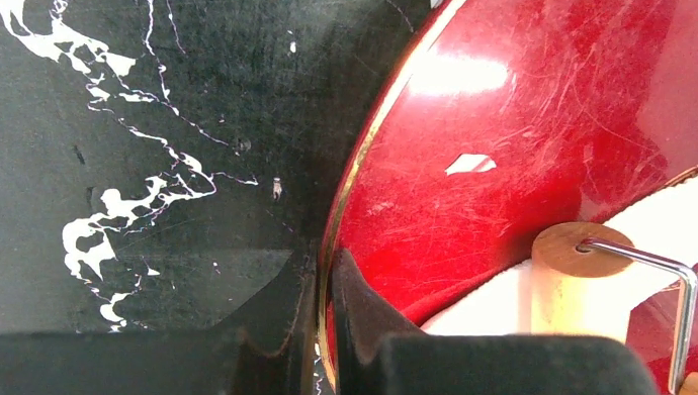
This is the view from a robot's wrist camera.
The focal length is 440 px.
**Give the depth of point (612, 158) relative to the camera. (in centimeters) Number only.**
14.5

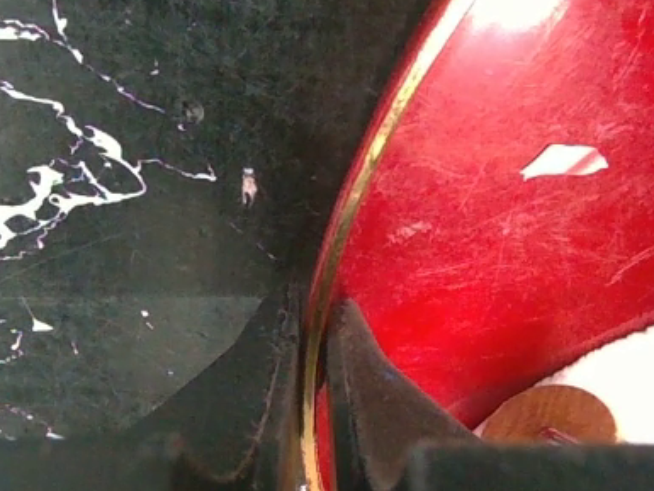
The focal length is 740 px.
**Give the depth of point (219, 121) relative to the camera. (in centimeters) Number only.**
12.7

